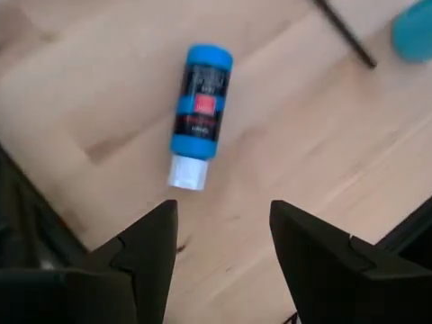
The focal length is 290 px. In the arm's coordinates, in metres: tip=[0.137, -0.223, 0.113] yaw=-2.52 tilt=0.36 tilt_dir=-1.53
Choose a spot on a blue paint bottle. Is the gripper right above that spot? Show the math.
Blue paint bottle: at (199, 115)
Spot straight below the gripper: (186, 185)
Gap right in the image ≈ 0.007 m
Gap up in the image ≈ 0.048 m
Image right, in the arm's axes = (cos(yaw), sin(yaw)) = (cos(-2.52), sin(-2.52)) = (-0.813, -0.582)
Image up, in the arm's axes = (-sin(yaw), cos(yaw)) = (0.582, -0.813)
Move = gap right × image right + gap up × image up = 0.007 × (-0.813, -0.582) + 0.048 × (0.582, -0.813) = (0.022, -0.043) m
Goal = tip + move = (0.137, -0.223) + (0.022, -0.043) = (0.159, -0.266) m
Length of the move = √(0.022² + (-0.043)²) = 0.048 m
Lined up (within 0.02 m)? 0.048 ≥ 0.02, so no
